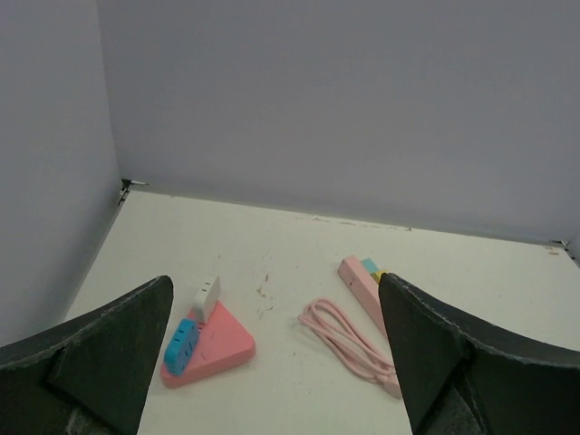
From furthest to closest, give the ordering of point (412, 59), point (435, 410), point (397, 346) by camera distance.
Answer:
point (412, 59) → point (397, 346) → point (435, 410)

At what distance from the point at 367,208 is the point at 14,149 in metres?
0.688

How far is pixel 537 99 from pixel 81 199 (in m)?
0.890

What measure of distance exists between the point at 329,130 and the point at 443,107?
231 mm

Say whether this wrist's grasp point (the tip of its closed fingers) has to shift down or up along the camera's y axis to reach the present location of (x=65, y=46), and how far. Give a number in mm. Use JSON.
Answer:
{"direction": "up", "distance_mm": 278}

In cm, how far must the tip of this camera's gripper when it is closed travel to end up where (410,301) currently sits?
5.7

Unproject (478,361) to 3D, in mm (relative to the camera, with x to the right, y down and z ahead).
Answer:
(39, 30, 74)

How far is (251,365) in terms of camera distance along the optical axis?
538 millimetres

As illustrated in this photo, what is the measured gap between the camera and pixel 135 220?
70.4 cm

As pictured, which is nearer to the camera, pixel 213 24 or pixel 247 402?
pixel 247 402

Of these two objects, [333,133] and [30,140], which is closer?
[30,140]

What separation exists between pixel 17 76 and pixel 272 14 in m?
0.377

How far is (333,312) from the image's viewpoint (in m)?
0.632

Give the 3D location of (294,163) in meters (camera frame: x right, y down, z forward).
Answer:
(-0.002, -0.125, 0.780)

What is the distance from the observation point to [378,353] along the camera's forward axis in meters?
0.584

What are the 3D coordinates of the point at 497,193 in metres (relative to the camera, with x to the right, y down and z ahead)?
(0.489, -0.066, 0.851)

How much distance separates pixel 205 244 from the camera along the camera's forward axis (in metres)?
0.696

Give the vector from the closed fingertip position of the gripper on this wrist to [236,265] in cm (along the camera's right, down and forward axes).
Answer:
(-10.4, 6.2, 52.5)

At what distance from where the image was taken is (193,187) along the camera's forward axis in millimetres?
817

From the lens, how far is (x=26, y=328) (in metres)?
0.507

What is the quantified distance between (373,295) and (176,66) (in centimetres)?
54.6

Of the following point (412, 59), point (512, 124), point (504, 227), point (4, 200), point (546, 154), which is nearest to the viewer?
point (4, 200)

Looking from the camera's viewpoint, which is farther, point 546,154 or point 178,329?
point 546,154

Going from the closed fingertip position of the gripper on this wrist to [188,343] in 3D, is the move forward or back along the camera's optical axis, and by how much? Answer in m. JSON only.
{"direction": "forward", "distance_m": 0.321}

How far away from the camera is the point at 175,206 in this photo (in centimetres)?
75.8

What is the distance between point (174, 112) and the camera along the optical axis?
69.6 centimetres

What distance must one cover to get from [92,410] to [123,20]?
67.2 cm
